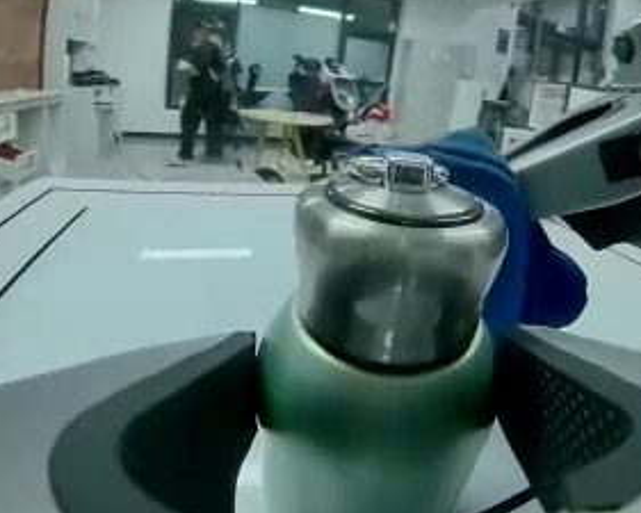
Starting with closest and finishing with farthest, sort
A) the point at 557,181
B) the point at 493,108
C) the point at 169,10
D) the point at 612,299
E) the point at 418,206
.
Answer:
the point at 418,206 → the point at 557,181 → the point at 612,299 → the point at 169,10 → the point at 493,108

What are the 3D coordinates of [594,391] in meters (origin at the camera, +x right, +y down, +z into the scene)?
(0.064, 0.037, 0.070)

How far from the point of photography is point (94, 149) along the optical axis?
130.32 inches

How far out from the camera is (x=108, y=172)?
3052mm

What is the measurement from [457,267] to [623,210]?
0.14 meters

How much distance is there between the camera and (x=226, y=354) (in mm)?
100

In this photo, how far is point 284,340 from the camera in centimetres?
9.5

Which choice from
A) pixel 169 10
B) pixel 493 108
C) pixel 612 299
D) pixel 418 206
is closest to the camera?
pixel 418 206

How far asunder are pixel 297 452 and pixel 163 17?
539.4 cm

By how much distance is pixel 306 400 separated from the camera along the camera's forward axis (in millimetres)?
90

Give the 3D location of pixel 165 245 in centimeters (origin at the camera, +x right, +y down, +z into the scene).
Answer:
(-15.5, -0.7, 34.4)

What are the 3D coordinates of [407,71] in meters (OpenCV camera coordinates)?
(1.282, -2.790, 4.607)

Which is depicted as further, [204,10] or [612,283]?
[204,10]

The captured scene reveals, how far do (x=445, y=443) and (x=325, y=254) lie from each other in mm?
64

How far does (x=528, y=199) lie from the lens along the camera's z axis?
139 mm

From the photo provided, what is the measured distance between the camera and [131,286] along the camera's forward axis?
10.98 inches

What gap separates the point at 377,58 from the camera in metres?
4.74

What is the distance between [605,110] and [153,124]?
5322mm

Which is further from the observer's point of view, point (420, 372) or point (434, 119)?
point (434, 119)

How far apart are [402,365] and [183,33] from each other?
5.35 metres

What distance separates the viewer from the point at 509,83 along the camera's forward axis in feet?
15.49

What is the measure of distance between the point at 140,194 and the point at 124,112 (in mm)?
4917

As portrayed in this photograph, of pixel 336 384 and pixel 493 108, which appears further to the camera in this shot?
pixel 493 108
